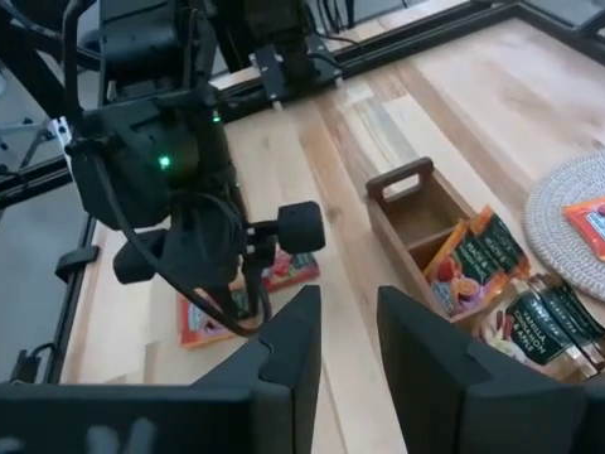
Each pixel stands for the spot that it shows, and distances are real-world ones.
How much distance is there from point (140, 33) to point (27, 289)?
2066 mm

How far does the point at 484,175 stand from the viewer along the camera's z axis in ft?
1.471

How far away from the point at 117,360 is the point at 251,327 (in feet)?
0.500

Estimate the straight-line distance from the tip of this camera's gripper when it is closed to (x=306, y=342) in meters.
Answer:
0.038

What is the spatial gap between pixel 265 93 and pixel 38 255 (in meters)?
1.940

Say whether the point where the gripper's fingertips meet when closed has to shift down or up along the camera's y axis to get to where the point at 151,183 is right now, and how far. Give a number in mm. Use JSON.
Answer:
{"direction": "up", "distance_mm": 46}

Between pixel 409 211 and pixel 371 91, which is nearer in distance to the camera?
pixel 409 211

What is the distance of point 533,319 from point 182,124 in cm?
26.8

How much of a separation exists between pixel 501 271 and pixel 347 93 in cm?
42.3

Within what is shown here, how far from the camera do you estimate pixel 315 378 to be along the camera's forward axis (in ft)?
0.287

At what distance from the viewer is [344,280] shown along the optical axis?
41.0 cm

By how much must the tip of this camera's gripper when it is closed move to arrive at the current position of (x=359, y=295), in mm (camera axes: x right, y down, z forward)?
(42, 47, 284)

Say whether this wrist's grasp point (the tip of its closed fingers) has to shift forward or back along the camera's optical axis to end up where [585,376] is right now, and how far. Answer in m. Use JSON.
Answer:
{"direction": "forward", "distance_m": 0.124}

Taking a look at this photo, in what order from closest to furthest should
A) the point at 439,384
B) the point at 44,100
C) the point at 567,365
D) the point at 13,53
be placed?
the point at 439,384 < the point at 567,365 < the point at 13,53 < the point at 44,100

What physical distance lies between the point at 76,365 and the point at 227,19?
0.807m

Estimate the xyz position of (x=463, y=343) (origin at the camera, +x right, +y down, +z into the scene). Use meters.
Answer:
(0.028, 0.021, 0.072)

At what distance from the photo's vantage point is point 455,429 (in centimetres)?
6.2

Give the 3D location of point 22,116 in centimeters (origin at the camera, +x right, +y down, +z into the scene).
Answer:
(-213.0, -83.7, 313.7)

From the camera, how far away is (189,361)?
398mm

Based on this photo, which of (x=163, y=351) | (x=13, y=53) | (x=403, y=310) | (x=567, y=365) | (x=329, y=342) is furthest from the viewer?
(x=13, y=53)

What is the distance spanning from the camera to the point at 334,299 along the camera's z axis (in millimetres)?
399

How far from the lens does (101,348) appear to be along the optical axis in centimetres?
44.1

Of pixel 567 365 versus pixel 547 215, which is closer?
pixel 567 365

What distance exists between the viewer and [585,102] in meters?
0.479

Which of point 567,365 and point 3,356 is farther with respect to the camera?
point 3,356

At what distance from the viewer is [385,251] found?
1.375ft

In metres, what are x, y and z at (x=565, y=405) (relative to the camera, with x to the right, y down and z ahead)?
(0.025, 0.017, 0.038)
